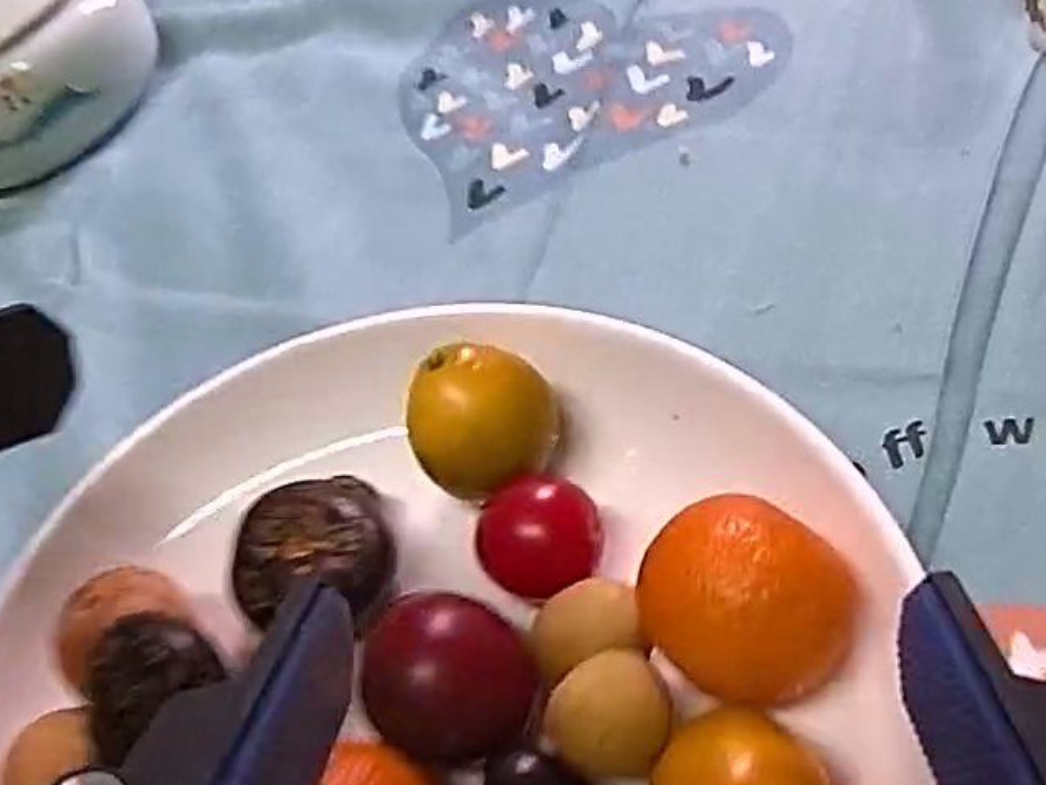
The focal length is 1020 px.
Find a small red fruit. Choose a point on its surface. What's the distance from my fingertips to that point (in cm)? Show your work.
Where the fingertips would meet: at (639, 616), depth ≈ 12.9 cm
Small red fruit: at (539, 541), depth ≈ 23.0 cm
Ahead = object depth - fingertip depth = 23.0 - 12.9 = 10.1 cm
Right of the fingertips ≈ -2.2 cm
Down from the fingertips ≈ 1.1 cm
Straight-line distance = √(ahead² + right² + down²) = √(10.1² + (-2.2)² + 1.1²) = 10.4 cm
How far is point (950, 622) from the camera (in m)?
0.105
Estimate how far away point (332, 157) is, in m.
0.404
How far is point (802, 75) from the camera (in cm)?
37.7
